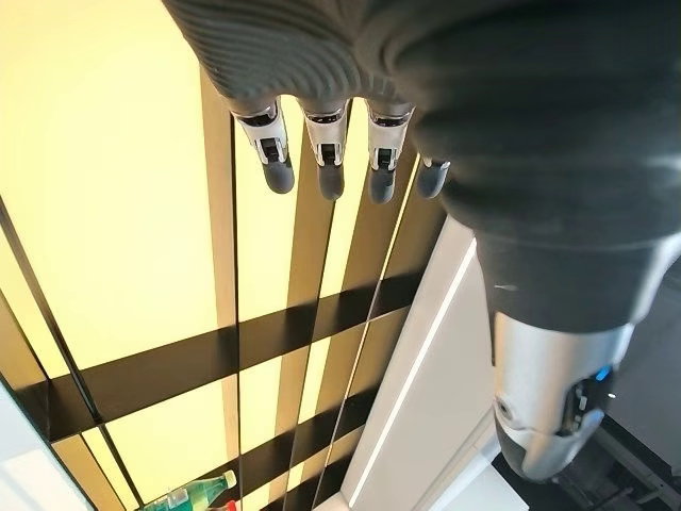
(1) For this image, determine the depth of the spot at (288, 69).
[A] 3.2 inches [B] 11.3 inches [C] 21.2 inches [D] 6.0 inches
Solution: [A]
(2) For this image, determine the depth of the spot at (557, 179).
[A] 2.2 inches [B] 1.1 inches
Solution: [A]
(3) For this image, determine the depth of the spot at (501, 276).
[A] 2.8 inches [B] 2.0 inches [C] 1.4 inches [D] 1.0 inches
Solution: [A]
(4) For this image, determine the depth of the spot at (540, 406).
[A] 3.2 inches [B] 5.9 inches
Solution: [A]
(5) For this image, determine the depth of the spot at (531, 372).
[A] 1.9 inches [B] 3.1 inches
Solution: [B]
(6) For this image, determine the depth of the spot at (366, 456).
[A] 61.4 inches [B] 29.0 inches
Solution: [A]
